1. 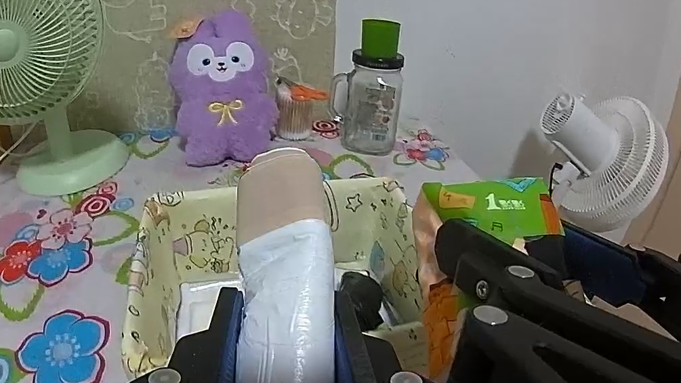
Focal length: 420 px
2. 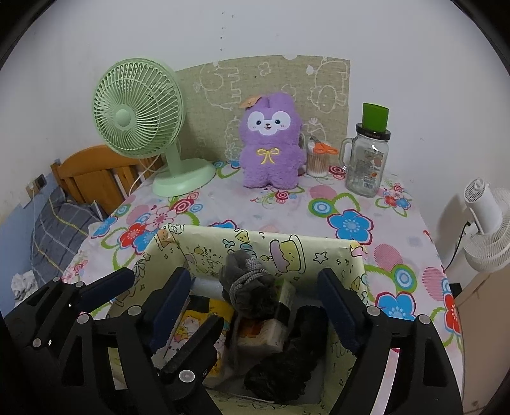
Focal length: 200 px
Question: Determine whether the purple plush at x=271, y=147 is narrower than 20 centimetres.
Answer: Yes.

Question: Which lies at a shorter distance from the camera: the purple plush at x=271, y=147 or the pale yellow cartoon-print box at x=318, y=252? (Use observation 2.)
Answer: The pale yellow cartoon-print box.

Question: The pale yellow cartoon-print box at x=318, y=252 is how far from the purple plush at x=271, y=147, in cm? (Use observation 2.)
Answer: 26.6 centimetres.

